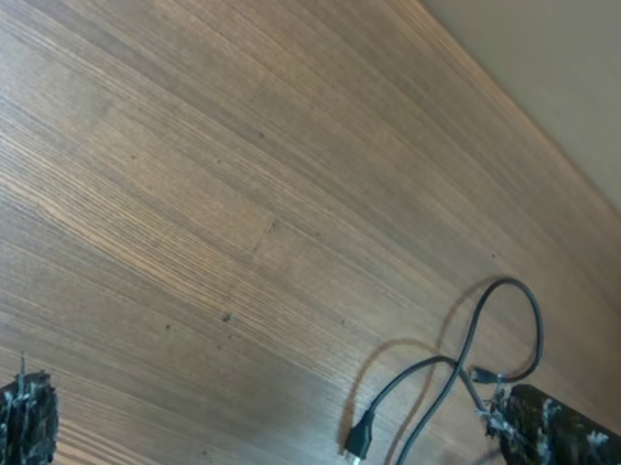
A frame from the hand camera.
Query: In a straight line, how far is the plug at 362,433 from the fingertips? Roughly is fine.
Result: 422 mm
